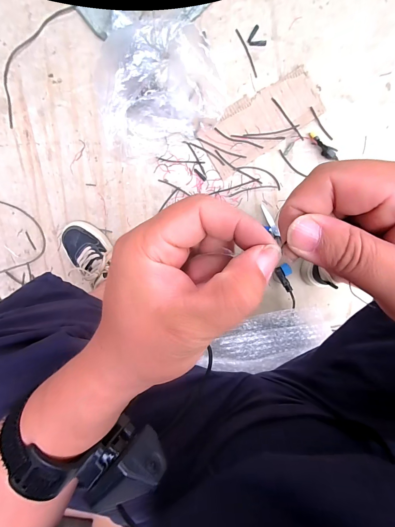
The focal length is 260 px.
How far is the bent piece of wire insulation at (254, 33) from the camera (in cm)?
61.7
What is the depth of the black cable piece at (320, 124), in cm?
64.6
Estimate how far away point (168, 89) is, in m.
0.492
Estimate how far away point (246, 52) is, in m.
0.623
